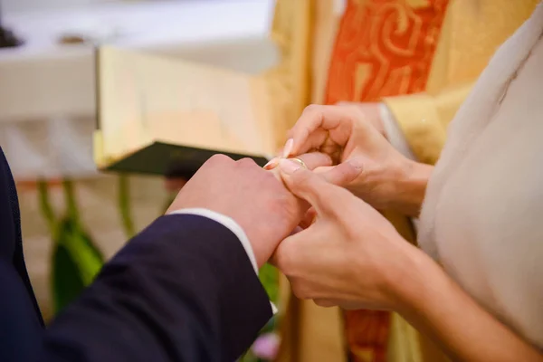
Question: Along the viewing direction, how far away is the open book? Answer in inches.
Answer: around 31.7 inches

